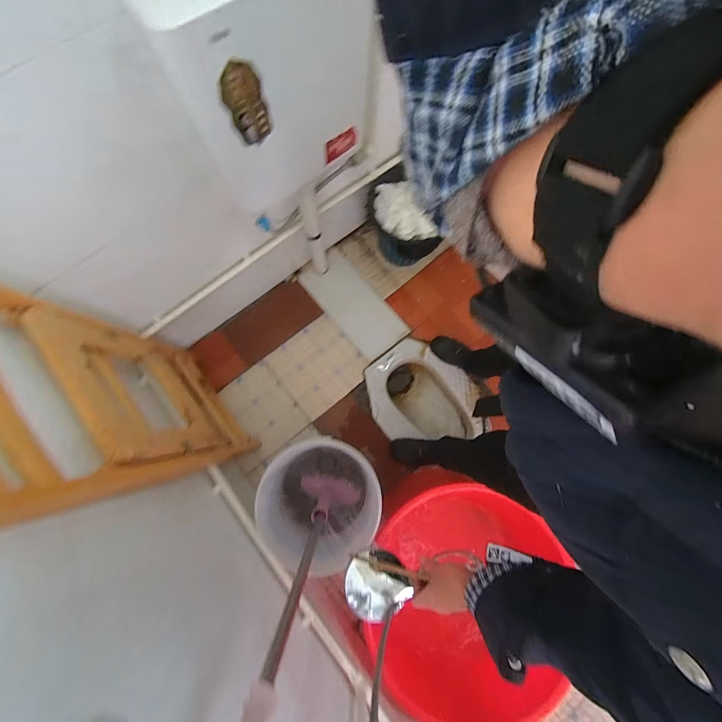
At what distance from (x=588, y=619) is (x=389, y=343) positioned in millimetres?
984

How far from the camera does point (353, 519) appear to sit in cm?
100.5

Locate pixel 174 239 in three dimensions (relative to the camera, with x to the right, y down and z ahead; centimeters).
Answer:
(-44.8, -29.3, 80.4)

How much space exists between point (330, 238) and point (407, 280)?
1.127 feet

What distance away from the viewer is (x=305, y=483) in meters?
1.005

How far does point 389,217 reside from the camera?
106.7 centimetres

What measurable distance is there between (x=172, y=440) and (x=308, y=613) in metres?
0.549

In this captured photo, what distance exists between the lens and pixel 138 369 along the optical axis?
2.964 ft

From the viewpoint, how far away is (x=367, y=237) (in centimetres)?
131.7

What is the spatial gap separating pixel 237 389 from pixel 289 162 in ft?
2.461

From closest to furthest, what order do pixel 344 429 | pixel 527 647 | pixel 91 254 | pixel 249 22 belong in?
1. pixel 527 647
2. pixel 249 22
3. pixel 91 254
4. pixel 344 429

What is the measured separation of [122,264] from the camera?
2.520ft

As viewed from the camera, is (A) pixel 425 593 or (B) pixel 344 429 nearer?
(A) pixel 425 593

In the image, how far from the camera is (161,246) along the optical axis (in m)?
0.800

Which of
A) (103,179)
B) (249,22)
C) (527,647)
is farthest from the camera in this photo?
(103,179)

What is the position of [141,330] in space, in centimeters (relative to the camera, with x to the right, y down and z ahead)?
(-61.4, -8.7, 93.5)

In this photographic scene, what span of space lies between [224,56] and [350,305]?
85.4 cm

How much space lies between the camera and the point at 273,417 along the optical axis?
1.156 m

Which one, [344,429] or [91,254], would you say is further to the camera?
[344,429]

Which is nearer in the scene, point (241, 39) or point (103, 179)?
point (241, 39)

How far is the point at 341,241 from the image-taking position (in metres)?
1.317

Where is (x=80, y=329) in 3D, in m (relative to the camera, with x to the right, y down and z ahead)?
(-0.555, -0.062, 0.660)

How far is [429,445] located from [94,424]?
0.892 m
